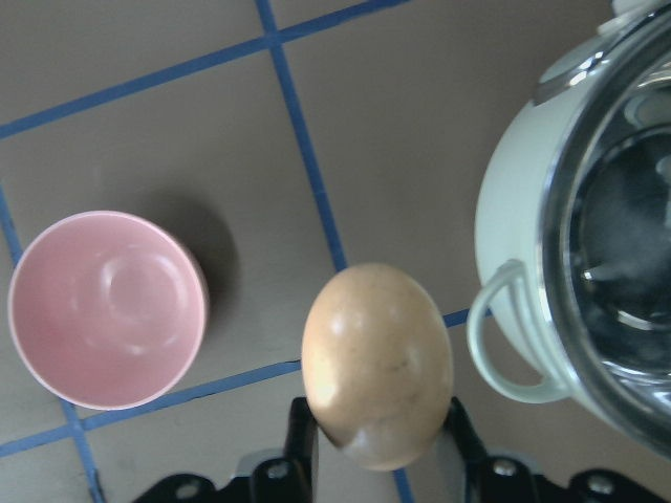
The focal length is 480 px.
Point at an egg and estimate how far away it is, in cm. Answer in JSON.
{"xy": [375, 351], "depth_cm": 13.0}
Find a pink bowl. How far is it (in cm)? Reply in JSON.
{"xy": [108, 293], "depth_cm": 35.9}
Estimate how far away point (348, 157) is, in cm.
35.8
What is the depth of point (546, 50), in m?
0.344
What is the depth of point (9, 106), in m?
0.368
